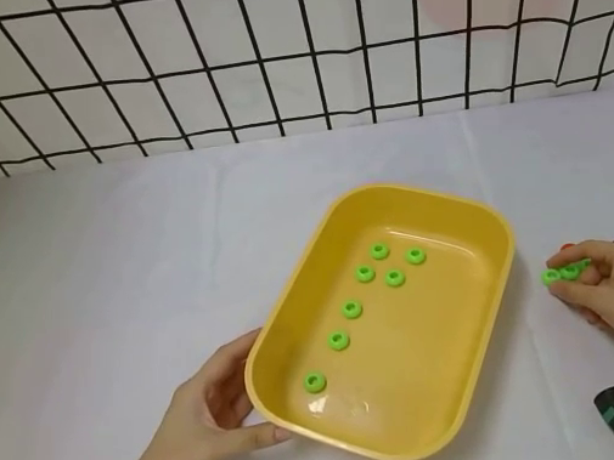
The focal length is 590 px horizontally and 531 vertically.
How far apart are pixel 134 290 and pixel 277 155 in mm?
212

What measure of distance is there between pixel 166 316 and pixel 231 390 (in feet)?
0.436

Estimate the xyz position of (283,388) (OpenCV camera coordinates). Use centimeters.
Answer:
(-1.8, 14.1, 47.5)

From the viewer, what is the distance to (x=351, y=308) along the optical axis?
51.0cm

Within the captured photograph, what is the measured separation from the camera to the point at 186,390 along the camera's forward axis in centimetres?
43.7

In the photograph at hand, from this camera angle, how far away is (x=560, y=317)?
0.476 metres

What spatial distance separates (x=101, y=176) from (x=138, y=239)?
108 mm

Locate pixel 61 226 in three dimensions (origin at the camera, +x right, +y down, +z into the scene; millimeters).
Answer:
(-251, -4, 640)

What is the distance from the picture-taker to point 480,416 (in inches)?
17.54

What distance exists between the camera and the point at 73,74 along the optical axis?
1.904 ft

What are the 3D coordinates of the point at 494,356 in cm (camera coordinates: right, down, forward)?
(15.5, 11.7, 47.2)

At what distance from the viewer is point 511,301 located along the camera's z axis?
1.627ft

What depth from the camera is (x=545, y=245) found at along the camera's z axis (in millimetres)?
516

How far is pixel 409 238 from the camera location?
542 millimetres

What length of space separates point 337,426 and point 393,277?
5.85 inches

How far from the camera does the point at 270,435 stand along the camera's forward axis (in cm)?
41.0
